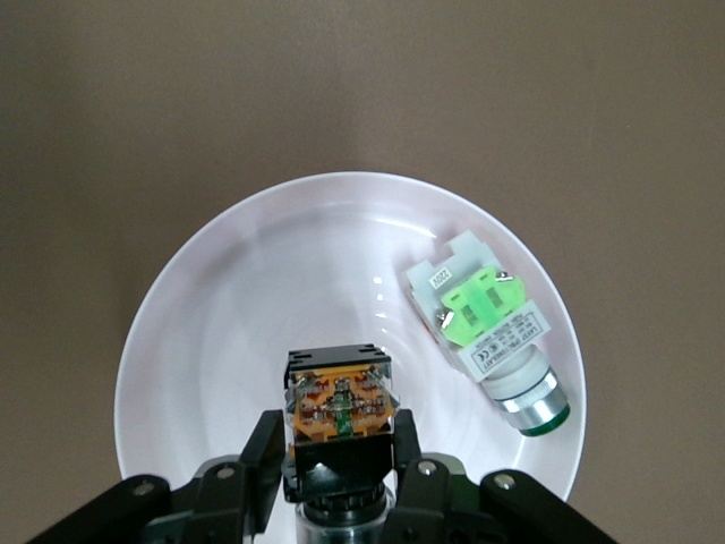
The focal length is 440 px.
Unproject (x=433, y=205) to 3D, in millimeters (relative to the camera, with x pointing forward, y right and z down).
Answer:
(180, 28, -28)

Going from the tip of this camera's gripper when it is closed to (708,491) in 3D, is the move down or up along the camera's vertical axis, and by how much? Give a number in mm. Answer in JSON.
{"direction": "down", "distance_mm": 41}

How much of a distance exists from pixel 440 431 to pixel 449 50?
0.552ft

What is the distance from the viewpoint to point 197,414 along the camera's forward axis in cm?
17.9

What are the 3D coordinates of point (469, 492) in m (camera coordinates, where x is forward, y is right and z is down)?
(0.112, 0.027, 0.056)

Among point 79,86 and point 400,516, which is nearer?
point 400,516

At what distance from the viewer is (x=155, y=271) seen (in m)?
0.182

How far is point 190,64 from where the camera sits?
18.5 centimetres

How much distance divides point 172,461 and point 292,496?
0.222 feet

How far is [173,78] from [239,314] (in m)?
0.104

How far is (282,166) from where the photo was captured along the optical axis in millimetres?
188

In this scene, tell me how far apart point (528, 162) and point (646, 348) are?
0.334 ft

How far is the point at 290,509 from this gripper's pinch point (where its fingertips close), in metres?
0.047

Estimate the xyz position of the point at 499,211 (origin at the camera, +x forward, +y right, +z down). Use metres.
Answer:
(0.196, 0.060, -0.028)

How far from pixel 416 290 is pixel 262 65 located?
0.117 metres

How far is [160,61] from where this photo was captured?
0.603 feet

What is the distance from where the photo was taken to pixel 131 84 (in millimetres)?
183

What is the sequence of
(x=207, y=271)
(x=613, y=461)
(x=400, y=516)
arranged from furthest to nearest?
1. (x=613, y=461)
2. (x=207, y=271)
3. (x=400, y=516)

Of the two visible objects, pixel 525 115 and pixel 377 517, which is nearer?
pixel 377 517

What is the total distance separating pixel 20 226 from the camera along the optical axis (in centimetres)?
17.7

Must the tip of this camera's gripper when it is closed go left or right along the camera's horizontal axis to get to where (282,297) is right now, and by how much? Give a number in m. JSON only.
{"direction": "left", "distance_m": 0.024}

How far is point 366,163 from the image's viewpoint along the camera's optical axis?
0.191 meters

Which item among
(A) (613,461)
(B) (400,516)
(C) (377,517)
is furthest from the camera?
(A) (613,461)

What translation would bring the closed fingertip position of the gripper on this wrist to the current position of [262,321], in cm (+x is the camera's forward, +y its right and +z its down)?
(1.9, -3.2, -4.0)

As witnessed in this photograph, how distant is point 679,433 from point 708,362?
0.119ft

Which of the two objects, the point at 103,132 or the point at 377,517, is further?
the point at 103,132

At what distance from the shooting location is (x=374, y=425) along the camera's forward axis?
138 millimetres
